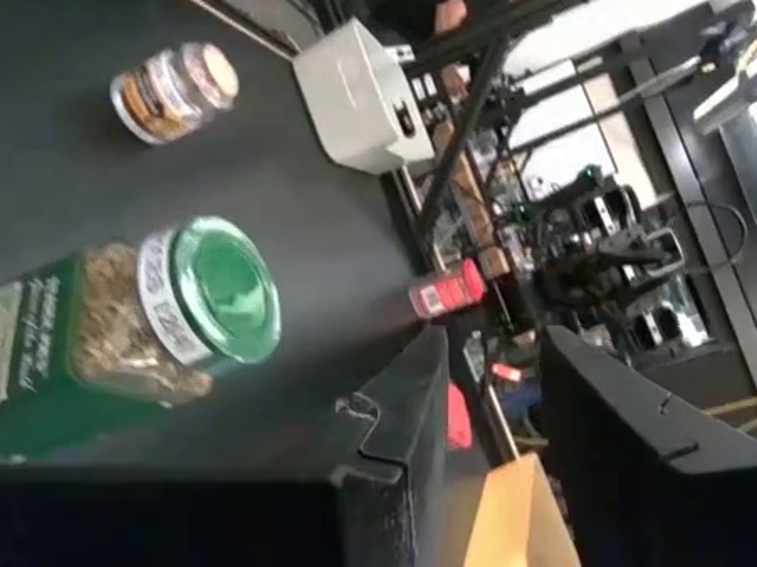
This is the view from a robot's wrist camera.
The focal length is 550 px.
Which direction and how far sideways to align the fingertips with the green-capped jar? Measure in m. 0.103 m left
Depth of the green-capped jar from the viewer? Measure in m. 0.142 m
